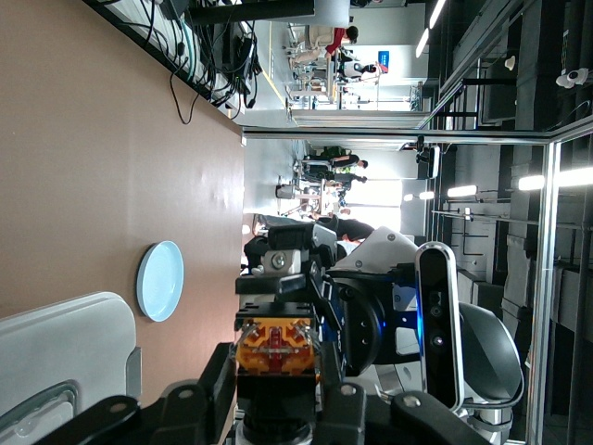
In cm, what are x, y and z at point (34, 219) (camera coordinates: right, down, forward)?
(-37.7, -1.0, 50.7)

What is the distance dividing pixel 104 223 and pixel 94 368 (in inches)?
12.76

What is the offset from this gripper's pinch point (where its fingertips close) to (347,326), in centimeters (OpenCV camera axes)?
(4.5, 1.0, 9.4)

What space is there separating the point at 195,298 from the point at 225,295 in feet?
0.949

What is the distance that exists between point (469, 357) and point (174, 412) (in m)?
0.268

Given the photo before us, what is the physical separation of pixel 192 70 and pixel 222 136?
0.326m

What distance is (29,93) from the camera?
0.491 metres

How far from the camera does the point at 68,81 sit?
1.833 feet

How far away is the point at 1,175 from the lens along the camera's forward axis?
0.456 m

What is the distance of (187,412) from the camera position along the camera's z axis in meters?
0.105

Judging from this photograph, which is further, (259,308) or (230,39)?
(230,39)

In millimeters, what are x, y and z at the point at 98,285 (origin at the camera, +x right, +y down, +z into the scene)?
(-365, 107, 649)

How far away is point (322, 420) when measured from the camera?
95 millimetres

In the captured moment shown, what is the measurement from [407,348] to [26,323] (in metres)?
0.337

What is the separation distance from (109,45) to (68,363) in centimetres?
56.2

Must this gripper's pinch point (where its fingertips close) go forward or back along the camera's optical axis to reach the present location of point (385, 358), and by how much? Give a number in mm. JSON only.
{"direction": "forward", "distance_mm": 96}

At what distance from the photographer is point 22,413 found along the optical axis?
1.049ft

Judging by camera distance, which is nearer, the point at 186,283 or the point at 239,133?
the point at 186,283

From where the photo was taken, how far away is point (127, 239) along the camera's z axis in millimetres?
731

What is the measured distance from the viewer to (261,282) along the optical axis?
168mm

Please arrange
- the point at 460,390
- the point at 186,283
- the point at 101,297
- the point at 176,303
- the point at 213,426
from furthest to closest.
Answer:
1. the point at 186,283
2. the point at 176,303
3. the point at 101,297
4. the point at 460,390
5. the point at 213,426

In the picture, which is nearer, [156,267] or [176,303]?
[156,267]

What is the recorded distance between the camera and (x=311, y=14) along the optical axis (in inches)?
37.24

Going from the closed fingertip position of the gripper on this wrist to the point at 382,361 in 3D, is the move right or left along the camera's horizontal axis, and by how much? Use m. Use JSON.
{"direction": "right", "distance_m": 0.071}

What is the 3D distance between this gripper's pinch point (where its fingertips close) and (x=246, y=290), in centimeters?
3.6

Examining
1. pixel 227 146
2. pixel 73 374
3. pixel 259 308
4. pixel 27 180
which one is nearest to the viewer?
pixel 259 308

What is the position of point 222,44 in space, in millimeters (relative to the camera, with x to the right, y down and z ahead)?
(-237, -562, 1105)
